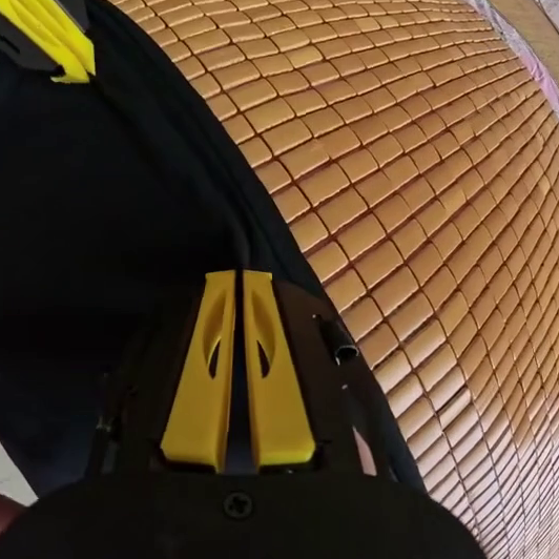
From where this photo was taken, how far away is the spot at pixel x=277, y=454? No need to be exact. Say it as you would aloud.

fifty-nine millimetres

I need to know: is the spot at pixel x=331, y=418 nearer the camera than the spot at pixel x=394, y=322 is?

yep

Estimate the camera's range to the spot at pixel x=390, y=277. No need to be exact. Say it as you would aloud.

one hundred sixty-seven millimetres

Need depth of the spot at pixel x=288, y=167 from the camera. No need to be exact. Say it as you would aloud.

one hundred sixty millimetres

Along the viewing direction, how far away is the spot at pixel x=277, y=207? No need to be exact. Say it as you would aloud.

one hundred fifty-six millimetres

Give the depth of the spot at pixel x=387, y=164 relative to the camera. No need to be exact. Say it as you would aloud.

one hundred seventy-seven millimetres

